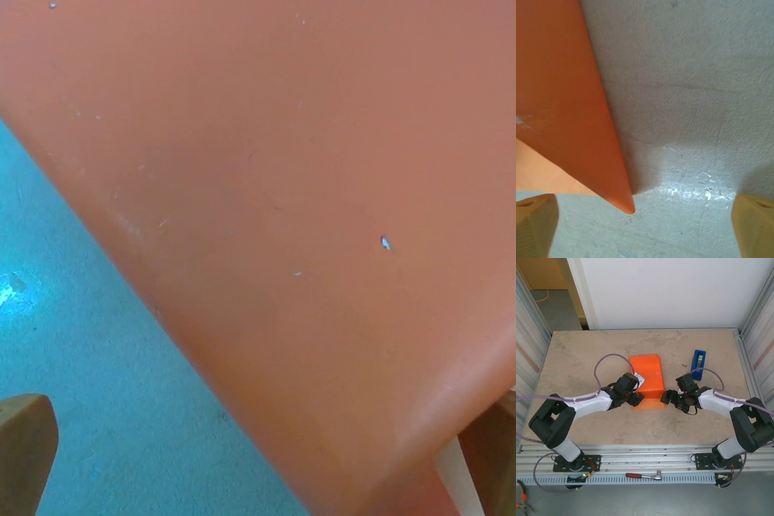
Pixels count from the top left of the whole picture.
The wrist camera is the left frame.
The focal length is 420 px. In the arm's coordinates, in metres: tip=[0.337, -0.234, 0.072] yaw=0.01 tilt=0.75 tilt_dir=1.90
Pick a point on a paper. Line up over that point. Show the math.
Paper: pixel (340, 215)
Going straight down, the gripper lands at: (253, 408)
Offset right in the picture ≈ 0.021 m
Offset up in the picture ≈ 0.039 m
Picture right, in the arm's axes = (cos(yaw), sin(yaw)) = (cos(0.01), sin(0.01)) = (1.000, 0.010)
Picture up, in the arm's axes = (-sin(yaw), cos(yaw)) = (-0.010, 1.000)
Move = offset right · picture right + offset up · picture up = 0.021 · (1.000, 0.010) + 0.039 · (-0.010, 1.000) = (0.021, 0.039) m
Goal = tip + move = (0.337, -0.234) + (0.021, 0.039) = (0.358, -0.195) m
Distance to move = √(0.021² + 0.039²) = 0.044 m
Lined up before the move (within 0.02 m)? 0.044 ≥ 0.02, so no
